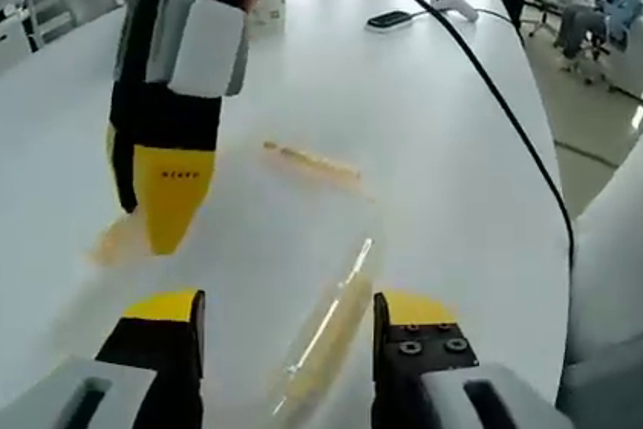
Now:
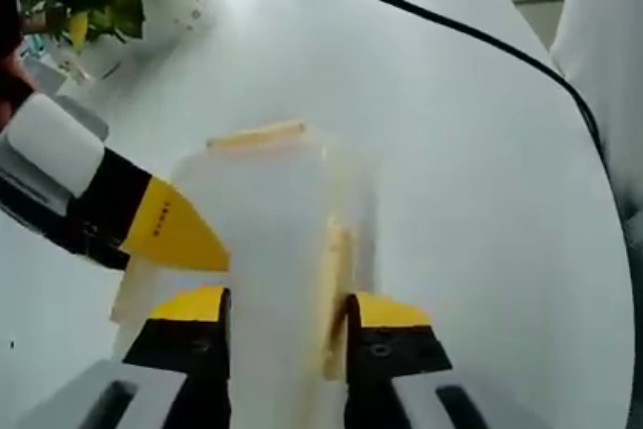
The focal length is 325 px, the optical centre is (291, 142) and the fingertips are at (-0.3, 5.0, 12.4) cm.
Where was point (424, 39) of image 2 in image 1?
[467, 139]
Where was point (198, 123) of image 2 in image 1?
[254, 117]
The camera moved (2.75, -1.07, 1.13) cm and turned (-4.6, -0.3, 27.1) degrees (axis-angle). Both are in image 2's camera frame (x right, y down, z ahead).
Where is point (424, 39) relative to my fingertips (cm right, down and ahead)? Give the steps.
Same point in image 1: (467, 139)
Lens distortion: too large to triangulate
Estimated depth ≈ 28.9 cm
Right of the camera ≈ 13.2 cm
Down from the camera ≈ -10.2 cm
From the fingertips = (right, down, depth) − fingertips = (13.2, -10.2, 28.9) − (-0.3, 5.0, 12.4) = (13.5, -15.2, 16.5) cm
Would closing now pinch that exact spot? no
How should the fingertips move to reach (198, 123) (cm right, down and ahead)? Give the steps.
Same point in image 1: (254, 117)
Lens distortion: too large to triangulate
Estimated depth ≈ 35.4 cm
Right of the camera ≈ -10.5 cm
Down from the camera ≈ -2.2 cm
From the fingertips = (right, down, depth) − fingertips = (-10.5, -2.2, 35.4) − (-0.3, 5.0, 12.4) = (-10.2, -7.2, 23.0) cm
Would closing now pinch that exact spot? no
